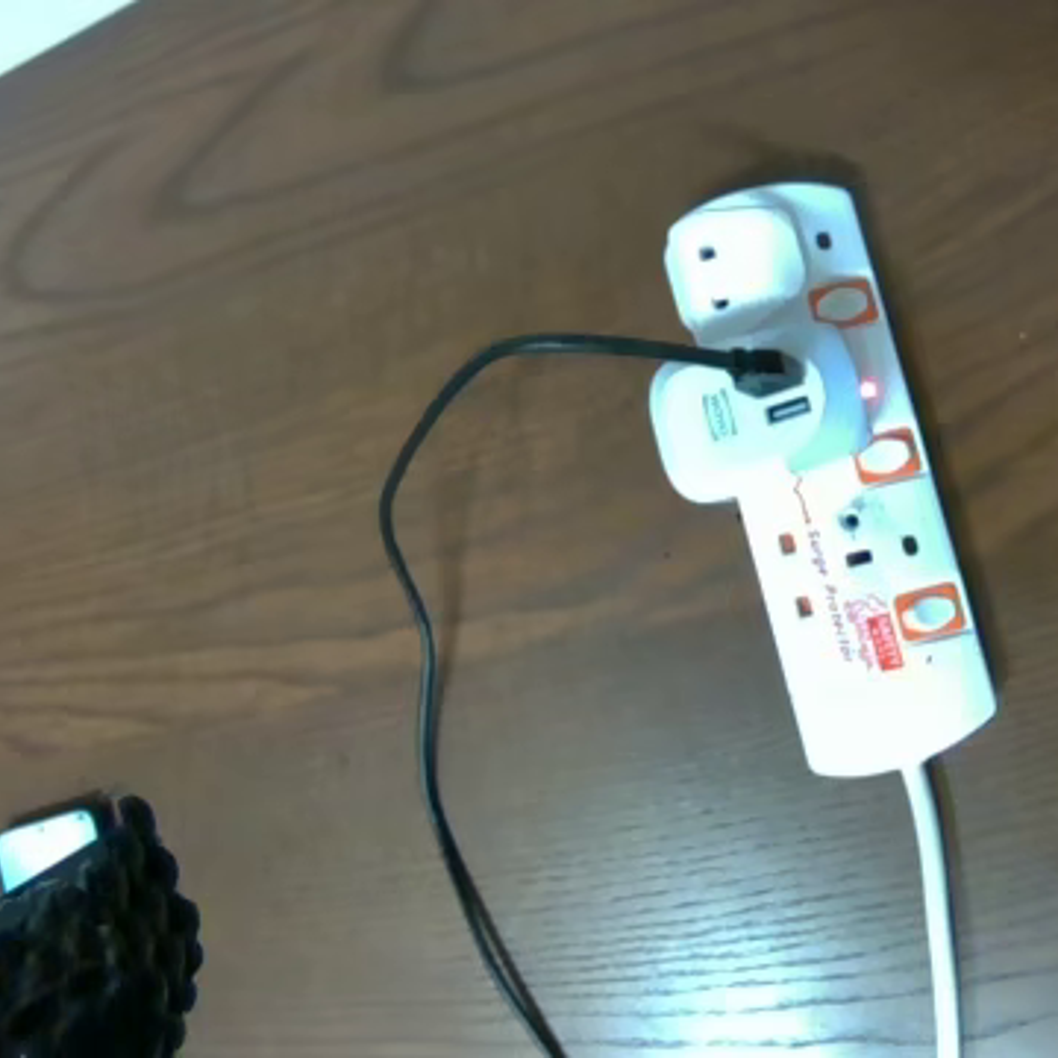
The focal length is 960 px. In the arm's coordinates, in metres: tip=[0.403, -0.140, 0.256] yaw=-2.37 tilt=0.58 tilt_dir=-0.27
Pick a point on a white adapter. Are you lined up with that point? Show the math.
White adapter: at (803, 451)
Spot straight below the gripper: (851, 674)
Offset right in the image ≈ -0.010 m
Offset up in the image ≈ 0.071 m
Image right, in the arm's axes = (cos(yaw), sin(yaw)) = (cos(-2.37), sin(-2.37)) = (-0.717, -0.697)
Image up, in the arm's axes = (-sin(yaw), cos(yaw)) = (0.697, -0.717)
Move = offset right × image right + offset up × image up = -0.010 × (-0.717, -0.697) + 0.071 × (0.697, -0.717) = (0.057, -0.044) m
Goal = tip + move = (0.403, -0.140) + (0.057, -0.044) = (0.460, -0.184) m
Length of the move = √(0.057² + (-0.044)²) = 0.072 m
Lined up (within 0.02 m)? 0.072 ≥ 0.02, so no
